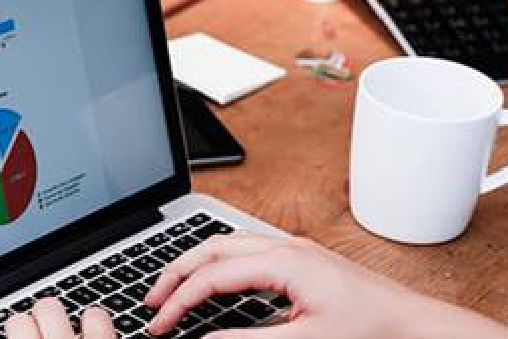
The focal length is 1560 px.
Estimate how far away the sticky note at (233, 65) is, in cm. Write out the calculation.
Edges: (167, 41), (268, 86)
True size ≈ 10.8 cm
Size in the image = √((268 − 167)² + (86 − 41)²) = 111 px
Depth = focal length × true size ÷ size in the image = 1560 × 10.8 ÷ 111 = 151.8 cm
